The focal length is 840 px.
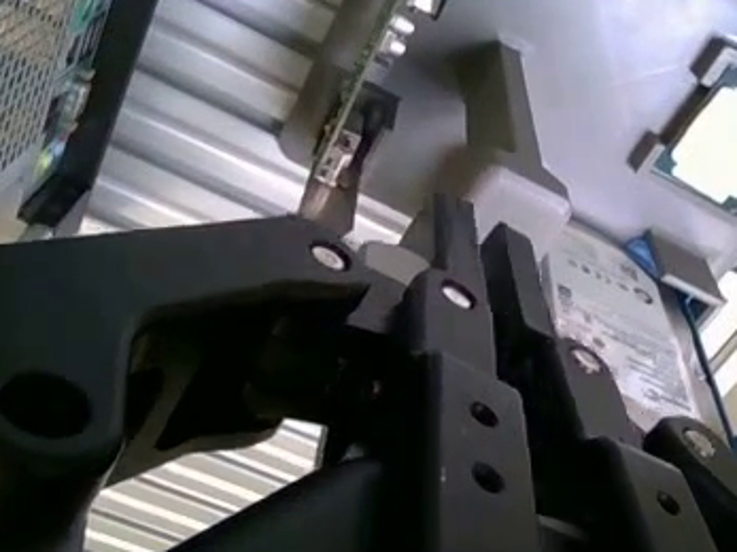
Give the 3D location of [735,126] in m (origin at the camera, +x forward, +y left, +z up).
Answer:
(0.337, -0.153, 0.062)

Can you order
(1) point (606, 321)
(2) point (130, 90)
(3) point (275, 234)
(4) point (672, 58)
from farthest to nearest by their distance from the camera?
(2) point (130, 90)
(4) point (672, 58)
(1) point (606, 321)
(3) point (275, 234)

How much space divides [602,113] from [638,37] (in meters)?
0.035

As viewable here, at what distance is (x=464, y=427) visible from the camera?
0.280 feet

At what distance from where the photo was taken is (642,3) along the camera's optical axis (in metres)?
0.330

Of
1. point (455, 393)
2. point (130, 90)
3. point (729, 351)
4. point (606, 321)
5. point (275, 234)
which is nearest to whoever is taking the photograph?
point (455, 393)

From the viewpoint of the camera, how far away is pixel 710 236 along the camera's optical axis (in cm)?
38.1

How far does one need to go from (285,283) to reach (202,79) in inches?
11.23

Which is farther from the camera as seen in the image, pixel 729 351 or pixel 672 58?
pixel 729 351

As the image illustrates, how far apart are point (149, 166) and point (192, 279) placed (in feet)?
1.032

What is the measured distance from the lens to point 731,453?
114 millimetres

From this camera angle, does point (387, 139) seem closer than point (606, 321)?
No

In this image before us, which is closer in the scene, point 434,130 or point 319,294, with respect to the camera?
point 319,294

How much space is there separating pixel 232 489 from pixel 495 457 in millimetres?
442

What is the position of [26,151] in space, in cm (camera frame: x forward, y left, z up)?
(31.7, 12.4, 4.5)

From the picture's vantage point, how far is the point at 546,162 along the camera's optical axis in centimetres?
36.8

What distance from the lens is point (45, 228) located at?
34.6 centimetres

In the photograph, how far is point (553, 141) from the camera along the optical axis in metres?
0.363

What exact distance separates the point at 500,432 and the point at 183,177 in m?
0.328

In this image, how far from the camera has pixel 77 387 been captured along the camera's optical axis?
73 mm

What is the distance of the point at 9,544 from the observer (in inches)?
2.73

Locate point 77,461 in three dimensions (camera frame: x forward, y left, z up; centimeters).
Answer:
(6.7, 2.2, -1.4)

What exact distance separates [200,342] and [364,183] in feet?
0.952
